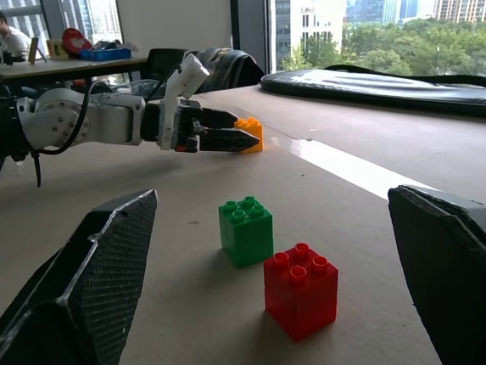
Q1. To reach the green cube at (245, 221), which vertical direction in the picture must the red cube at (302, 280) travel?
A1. up

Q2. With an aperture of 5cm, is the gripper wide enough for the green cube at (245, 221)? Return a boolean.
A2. true

